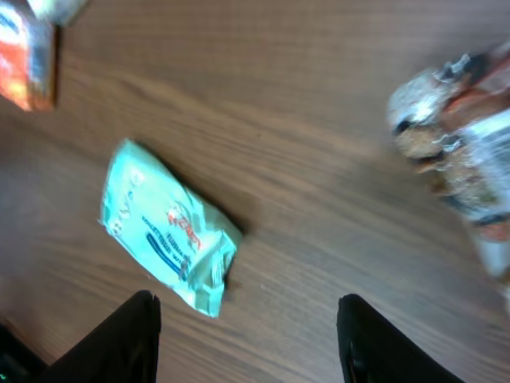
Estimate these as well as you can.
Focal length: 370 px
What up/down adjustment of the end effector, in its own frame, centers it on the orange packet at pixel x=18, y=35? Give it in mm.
In gripper coordinates, the vertical correction needed to align with the orange packet at pixel x=18, y=35 is 53 mm up.
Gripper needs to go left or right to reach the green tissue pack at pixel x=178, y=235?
From what I can see, left.
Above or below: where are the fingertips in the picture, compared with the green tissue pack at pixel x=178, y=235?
In the picture, the fingertips are below the green tissue pack at pixel x=178, y=235.
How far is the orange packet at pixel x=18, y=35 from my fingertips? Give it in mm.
Around 291 mm to the orange packet at pixel x=18, y=35.
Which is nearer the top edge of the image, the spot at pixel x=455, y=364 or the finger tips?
The finger tips are closer to the top edge than the spot at pixel x=455, y=364.
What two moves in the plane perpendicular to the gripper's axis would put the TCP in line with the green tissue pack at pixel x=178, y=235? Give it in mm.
To center the green tissue pack at pixel x=178, y=235 on the tool axis, the gripper moves 53 mm left and 66 mm down.
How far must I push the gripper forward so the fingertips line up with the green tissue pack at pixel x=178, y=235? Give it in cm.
Approx. 13.4 cm.
